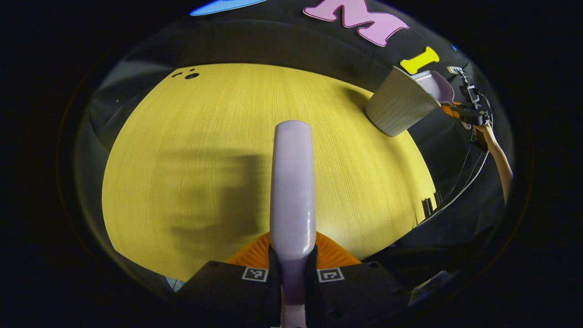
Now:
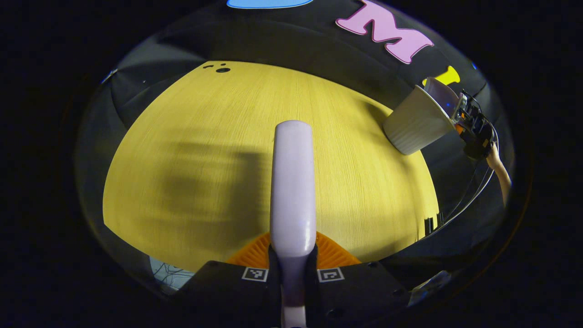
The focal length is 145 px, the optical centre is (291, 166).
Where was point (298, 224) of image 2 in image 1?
moved
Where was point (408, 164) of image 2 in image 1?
[396, 146]
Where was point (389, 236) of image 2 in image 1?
[386, 223]
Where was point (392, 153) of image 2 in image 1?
[378, 136]
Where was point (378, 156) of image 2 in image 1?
[363, 141]
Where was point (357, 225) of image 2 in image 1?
[351, 217]
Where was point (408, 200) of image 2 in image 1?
[401, 183]
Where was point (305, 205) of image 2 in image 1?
moved
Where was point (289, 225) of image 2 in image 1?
moved
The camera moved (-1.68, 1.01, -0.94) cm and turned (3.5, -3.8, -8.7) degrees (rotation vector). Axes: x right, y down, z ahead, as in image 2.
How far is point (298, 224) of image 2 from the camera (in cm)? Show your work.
Match in image 1: it moved, so can't triangulate
Depth by eye ≈ 10.4 cm
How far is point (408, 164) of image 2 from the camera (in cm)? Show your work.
Match in image 1: (396, 146)
Lens distortion: too large to triangulate
Depth by eye ≈ 36.2 cm
